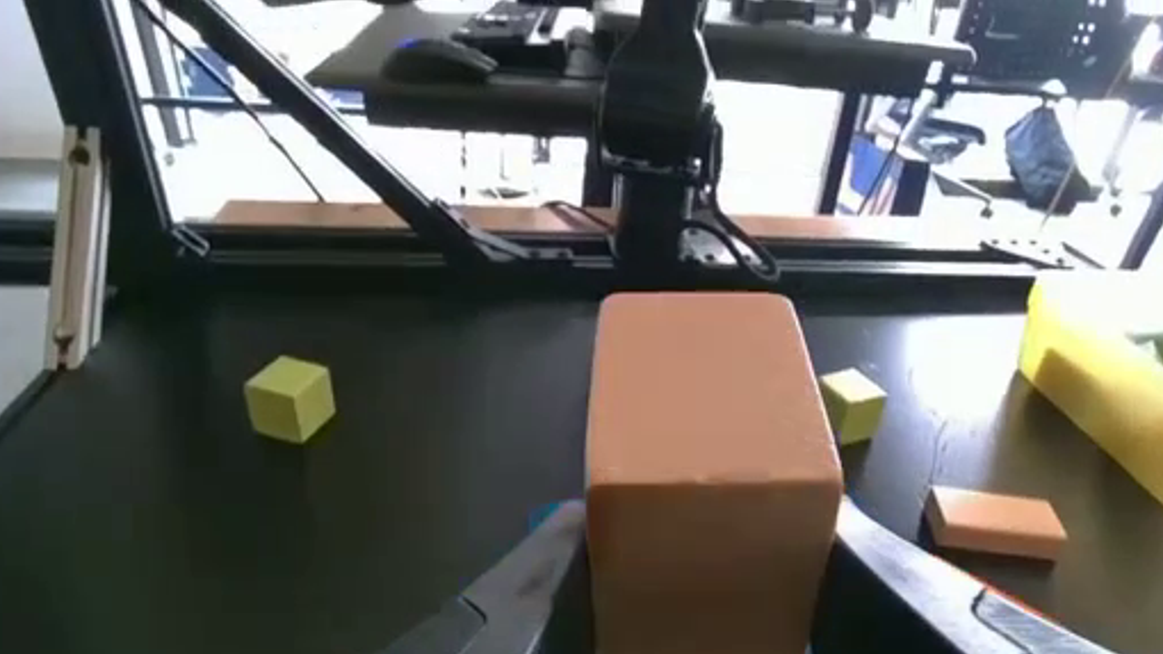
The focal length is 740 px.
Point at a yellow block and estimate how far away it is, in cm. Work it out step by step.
Pixel: (290, 390)
Endpoints: (279, 439), (299, 362)
Size in the image = √((299 − 279)² + (439 − 362)²) = 80 px
Actual size ≈ 4.1 cm
Depth = focal length × actual size ÷ size in the image = 740 × 4.1 ÷ 80 = 37.9 cm
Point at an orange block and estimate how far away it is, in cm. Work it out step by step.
Pixel: (710, 445)
Endpoints: (587, 492), (840, 492)
Size in the image = 840 − 587 = 253 px
Actual size ≈ 2.9 cm
Depth = focal length × actual size ÷ size in the image = 740 × 2.9 ÷ 253 = 8.5 cm
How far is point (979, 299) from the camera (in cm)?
61.6
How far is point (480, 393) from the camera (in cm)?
43.4
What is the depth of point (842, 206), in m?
2.742
